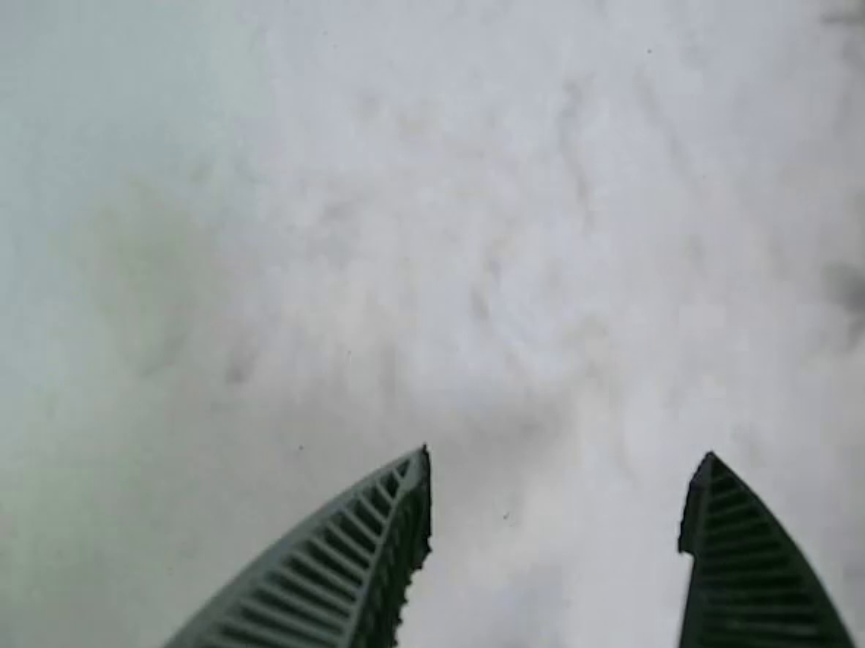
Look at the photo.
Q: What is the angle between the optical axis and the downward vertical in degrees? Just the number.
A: 18
